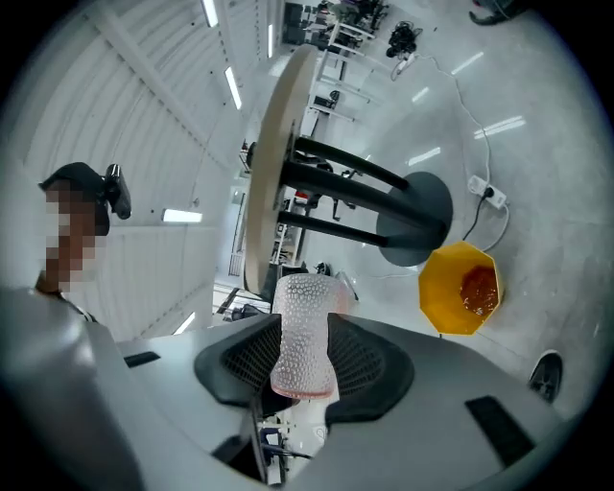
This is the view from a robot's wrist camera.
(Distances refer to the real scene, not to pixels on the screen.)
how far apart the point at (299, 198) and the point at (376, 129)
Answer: 3072 mm
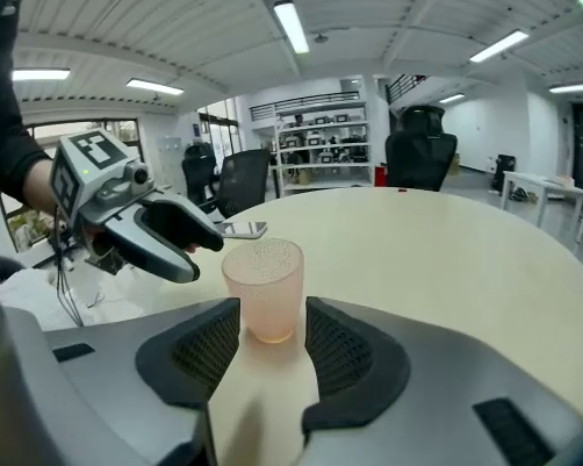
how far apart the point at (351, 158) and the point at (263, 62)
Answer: 2839 mm
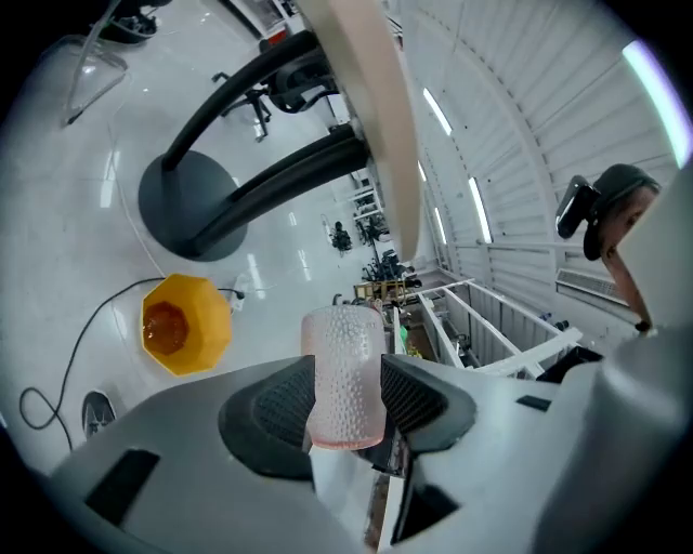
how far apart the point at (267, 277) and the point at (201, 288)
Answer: 564 mm
